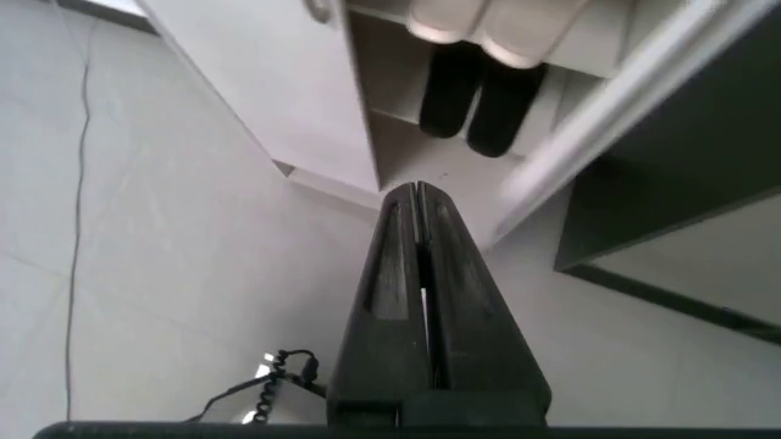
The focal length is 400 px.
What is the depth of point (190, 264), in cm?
116.0
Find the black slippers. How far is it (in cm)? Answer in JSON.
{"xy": [449, 98], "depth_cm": 74.4}
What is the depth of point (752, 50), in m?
0.480
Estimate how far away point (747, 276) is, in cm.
66.4
